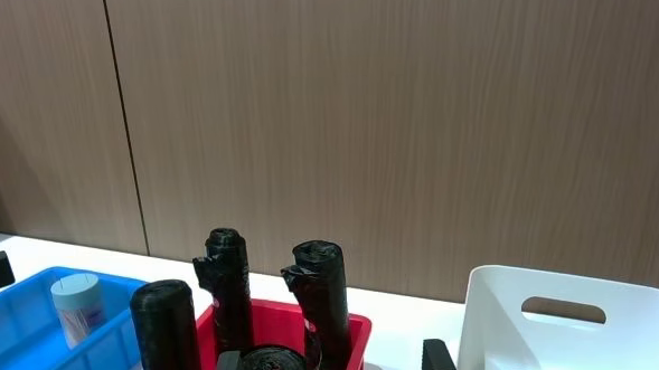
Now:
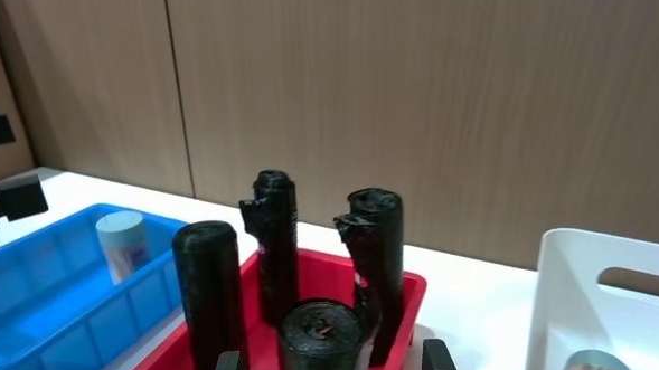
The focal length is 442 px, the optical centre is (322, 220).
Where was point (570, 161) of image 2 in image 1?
[491, 204]
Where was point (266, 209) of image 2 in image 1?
[219, 265]
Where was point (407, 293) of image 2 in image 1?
[354, 334]
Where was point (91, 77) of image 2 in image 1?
[42, 143]
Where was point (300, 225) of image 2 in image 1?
[252, 276]
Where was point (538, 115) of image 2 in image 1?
[460, 166]
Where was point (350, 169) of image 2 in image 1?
[298, 220]
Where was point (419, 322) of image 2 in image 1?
[366, 360]
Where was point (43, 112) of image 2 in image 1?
out of view
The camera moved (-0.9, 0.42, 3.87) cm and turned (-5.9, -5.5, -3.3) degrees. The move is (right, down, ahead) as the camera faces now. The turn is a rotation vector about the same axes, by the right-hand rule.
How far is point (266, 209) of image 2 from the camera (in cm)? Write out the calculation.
Same point in image 1: (219, 265)
Lens distortion: small
Without the rotation = (219, 265) rotated by (5.9, 5.5, 3.3) degrees = (262, 214)
Disparity in y = 214 − 209 = 5 px, too small to triangulate
Depth ≈ 39.6 cm
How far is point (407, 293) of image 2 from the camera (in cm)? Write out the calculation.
Same point in image 1: (354, 334)
Lens distortion: small
Without the rotation = (354, 334) rotated by (5.9, 5.5, 3.3) degrees = (391, 290)
Disparity in x = 391 − 407 = -16 px
Pixels from centre = 391 − 322 = 69 px
Depth = (focal length × move right − pixels from centre × move ahead) / disparity = (442 × (-0.9) − 69 × 3.87) / (-16) = (-397.8 − 267.03) / (-16) = -664.83 / (-16) = 41.6 cm
